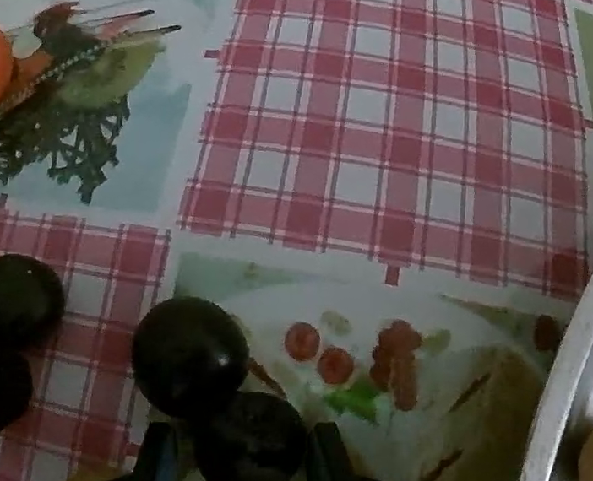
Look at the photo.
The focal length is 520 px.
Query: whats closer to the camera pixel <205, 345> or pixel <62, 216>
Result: pixel <205, 345>
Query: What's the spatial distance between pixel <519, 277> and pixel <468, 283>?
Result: 0.016 m
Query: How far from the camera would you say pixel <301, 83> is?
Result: 0.157 m
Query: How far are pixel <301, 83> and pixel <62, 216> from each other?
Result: 0.084 m
